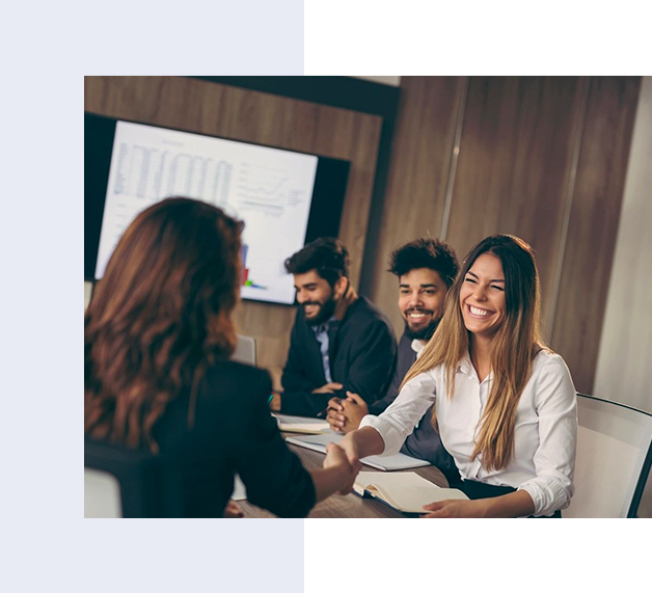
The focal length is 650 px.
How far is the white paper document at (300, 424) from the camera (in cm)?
191.8
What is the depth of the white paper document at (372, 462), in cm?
176.4
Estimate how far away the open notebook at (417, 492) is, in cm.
164.6
